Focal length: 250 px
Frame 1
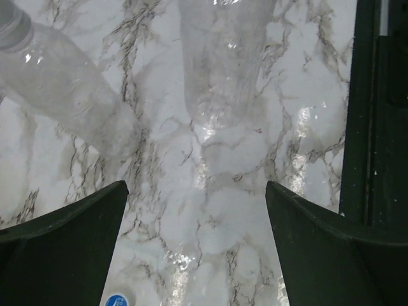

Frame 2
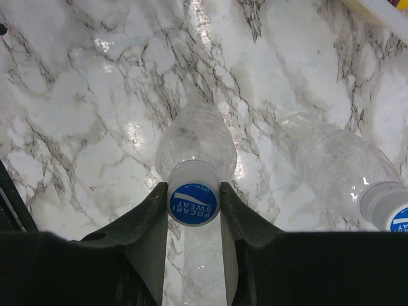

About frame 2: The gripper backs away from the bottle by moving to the left.
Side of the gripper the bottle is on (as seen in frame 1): left
